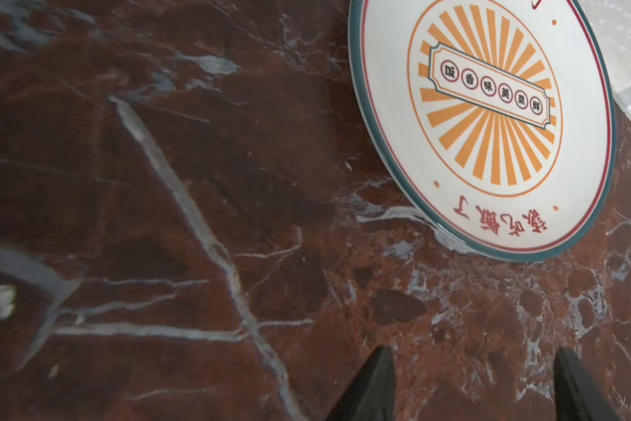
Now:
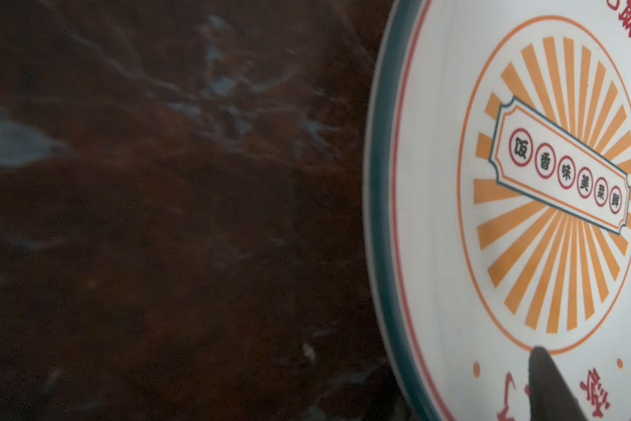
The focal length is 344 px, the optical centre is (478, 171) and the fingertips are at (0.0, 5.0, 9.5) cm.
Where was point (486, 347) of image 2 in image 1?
[442, 176]
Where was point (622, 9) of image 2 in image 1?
out of view
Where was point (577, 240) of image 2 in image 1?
[506, 129]
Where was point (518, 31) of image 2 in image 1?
[434, 5]
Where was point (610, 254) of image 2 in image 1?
[538, 141]
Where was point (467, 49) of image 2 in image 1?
[401, 18]
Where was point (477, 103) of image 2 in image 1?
[414, 46]
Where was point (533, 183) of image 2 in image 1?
[463, 92]
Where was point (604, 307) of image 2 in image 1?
[539, 175]
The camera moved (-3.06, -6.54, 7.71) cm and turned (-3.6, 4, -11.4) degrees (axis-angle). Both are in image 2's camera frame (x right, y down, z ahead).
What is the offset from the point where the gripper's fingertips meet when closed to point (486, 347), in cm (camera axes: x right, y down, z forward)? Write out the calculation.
In image 1: (442, 176)
Lens distortion: small
Corrected for the turn = (442, 176) rotated by (3.6, -4, 11.4) degrees = (419, 145)
Parallax in y = 145 − 347 = -202 px
Pixels from centre = 145 − 171 = -26 px
Depth = (focal length × move down − pixels from centre × move ahead) ÷ parallax = (344 × (-6.54) − (-26) × 7.71) ÷ (-202) = (-2249.76 − (-200.46)) ÷ (-202) = -2049.3 ÷ (-202) = 10.1 cm
Right of the camera ≈ 0.2 cm
Down from the camera ≈ 4.8 cm
From the fingertips = (right, down, depth) − fingertips = (0.2, 4.8, 10.1) − (0.0, 5.0, 9.5) = (0.2, -0.2, 0.6) cm
If I closed now, would that point be between the fingertips? maybe
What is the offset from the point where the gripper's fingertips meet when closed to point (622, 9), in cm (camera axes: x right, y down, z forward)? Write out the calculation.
In image 1: out of view, so can't triangulate
Depth ≈ 14.7 cm
Right of the camera ≈ 6.1 cm
Down from the camera ≈ -6.5 cm
From the fingertips = (right, down, depth) − fingertips = (6.1, -6.5, 14.7) − (0.0, 5.0, 9.5) = (6.1, -11.5, 5.2) cm
If I closed now, would that point be between the fingertips? no
